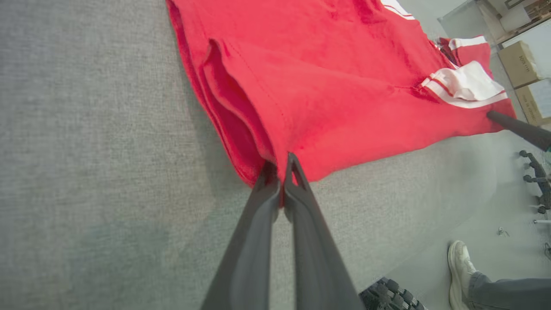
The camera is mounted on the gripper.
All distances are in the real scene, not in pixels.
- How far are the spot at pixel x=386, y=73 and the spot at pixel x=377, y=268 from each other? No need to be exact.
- 211 mm
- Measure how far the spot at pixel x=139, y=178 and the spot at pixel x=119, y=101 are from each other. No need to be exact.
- 43 mm
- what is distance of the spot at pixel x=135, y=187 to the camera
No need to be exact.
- 109 mm
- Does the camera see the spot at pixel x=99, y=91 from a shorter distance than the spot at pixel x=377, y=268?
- yep
